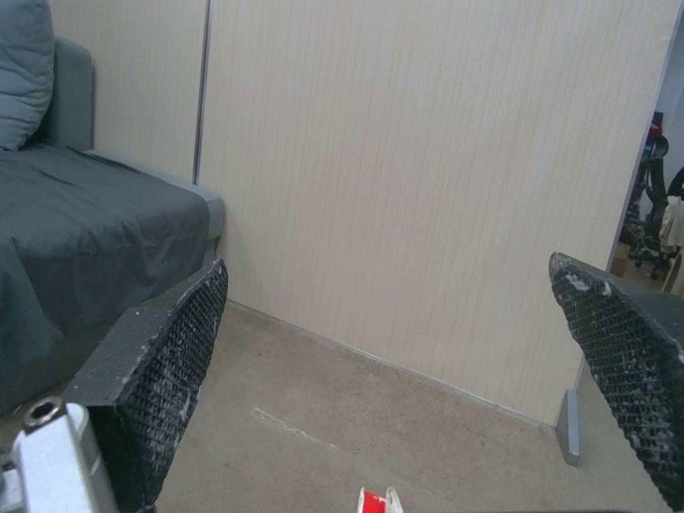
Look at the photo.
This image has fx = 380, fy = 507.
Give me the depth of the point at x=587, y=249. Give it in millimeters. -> Close to 1006 mm.
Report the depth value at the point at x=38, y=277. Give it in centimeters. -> That's 71.2 cm.
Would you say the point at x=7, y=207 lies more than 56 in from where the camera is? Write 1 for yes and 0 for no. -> 0
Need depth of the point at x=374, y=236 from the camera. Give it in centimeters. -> It's 119.2 cm away.
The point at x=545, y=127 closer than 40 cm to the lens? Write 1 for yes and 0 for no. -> 0
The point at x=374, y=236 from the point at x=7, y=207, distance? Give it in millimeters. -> My estimate is 872 mm.
